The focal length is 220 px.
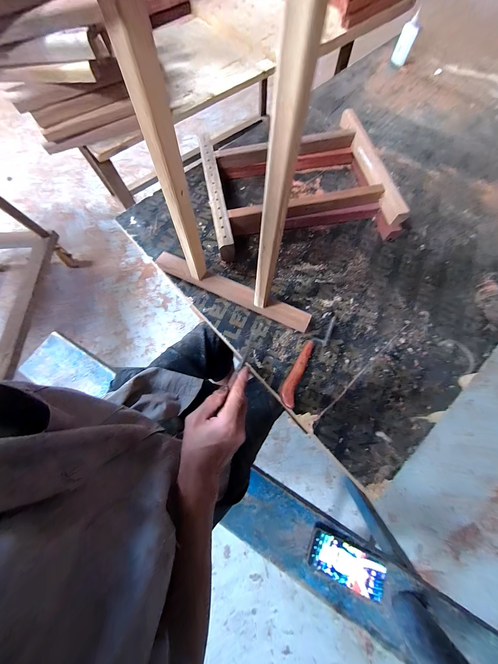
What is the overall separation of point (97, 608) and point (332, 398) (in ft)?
1.16

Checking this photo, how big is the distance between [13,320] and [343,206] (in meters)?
1.64

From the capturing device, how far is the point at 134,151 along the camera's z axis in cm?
148.5

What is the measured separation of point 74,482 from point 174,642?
17.6 centimetres

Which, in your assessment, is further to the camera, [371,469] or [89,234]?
[89,234]

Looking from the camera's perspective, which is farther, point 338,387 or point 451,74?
point 451,74

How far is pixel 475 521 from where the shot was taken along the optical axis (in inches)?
33.34

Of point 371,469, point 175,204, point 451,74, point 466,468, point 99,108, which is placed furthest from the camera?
point 466,468

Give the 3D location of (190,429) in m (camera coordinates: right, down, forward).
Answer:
(-0.080, 0.133, 0.295)

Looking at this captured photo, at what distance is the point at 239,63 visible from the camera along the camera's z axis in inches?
25.80

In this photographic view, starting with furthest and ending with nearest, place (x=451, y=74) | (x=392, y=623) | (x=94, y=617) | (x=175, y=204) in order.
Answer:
1. (x=451, y=74)
2. (x=392, y=623)
3. (x=175, y=204)
4. (x=94, y=617)

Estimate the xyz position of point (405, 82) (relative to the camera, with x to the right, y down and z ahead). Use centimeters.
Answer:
(45.6, -72.6, 63.0)

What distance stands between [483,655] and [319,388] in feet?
2.10

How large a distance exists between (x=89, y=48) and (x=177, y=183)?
0.44 meters

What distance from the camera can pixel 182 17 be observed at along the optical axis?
2.496ft

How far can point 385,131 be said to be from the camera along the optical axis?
1.889 ft

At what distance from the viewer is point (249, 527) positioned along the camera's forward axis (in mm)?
502

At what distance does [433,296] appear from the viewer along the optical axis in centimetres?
43.5

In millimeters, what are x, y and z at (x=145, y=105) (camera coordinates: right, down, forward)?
(-96, -210, 201)

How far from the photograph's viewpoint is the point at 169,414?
44.5cm

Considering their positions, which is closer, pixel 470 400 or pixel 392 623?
pixel 392 623

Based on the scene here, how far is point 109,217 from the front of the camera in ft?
4.67

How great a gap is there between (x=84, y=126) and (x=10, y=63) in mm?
127
